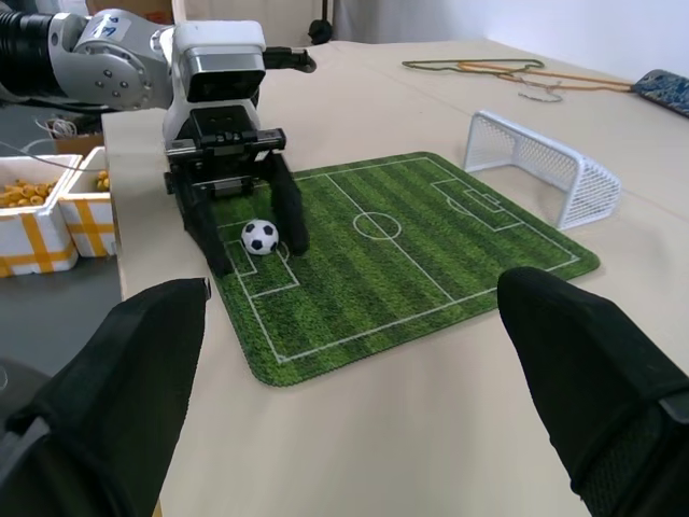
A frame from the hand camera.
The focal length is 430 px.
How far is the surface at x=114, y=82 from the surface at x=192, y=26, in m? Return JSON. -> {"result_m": 0.11}
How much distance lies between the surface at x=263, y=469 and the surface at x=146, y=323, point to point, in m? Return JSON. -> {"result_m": 0.11}
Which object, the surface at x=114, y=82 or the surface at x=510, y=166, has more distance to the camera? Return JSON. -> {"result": "surface at x=510, y=166"}
